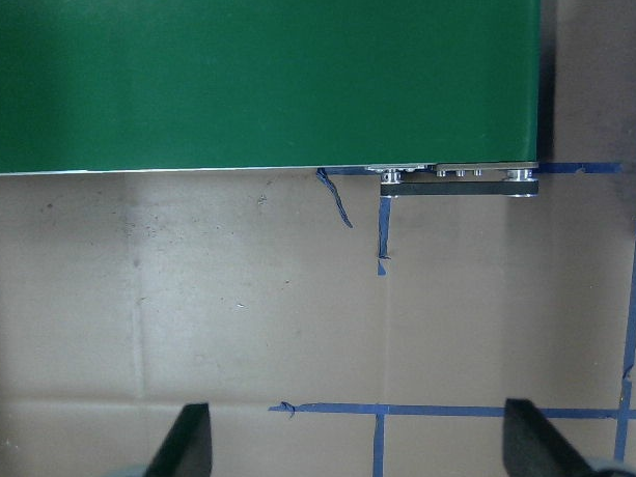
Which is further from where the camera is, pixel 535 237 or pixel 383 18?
pixel 535 237

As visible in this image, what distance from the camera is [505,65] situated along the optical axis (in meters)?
0.368

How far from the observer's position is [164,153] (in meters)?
0.393

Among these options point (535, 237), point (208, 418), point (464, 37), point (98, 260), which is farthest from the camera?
point (98, 260)

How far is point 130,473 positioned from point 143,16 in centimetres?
45.1

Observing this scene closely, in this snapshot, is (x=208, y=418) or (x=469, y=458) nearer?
(x=208, y=418)

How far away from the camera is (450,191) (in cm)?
39.4

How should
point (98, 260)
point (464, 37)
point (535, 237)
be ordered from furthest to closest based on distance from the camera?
point (98, 260) > point (535, 237) > point (464, 37)

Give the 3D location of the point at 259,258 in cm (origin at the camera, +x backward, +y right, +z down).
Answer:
(-47.3, -5.7, 2.0)

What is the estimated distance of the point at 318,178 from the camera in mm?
459

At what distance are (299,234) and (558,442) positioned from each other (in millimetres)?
362

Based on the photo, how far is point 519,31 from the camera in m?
0.364

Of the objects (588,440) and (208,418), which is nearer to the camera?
(208,418)

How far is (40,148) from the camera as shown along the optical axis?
0.400m

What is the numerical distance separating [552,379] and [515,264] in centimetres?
12.1

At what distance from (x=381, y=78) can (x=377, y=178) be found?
0.106 meters

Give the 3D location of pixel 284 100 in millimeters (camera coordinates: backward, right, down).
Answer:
(-382, -26, -110)

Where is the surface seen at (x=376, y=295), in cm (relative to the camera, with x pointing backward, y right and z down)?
(-47.1, 5.7, 5.5)

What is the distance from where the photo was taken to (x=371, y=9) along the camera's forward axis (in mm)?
368

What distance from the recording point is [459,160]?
378mm

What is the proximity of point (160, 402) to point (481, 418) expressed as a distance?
32.8cm

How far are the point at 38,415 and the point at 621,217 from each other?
618 millimetres

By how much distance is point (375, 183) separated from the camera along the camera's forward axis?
457 mm
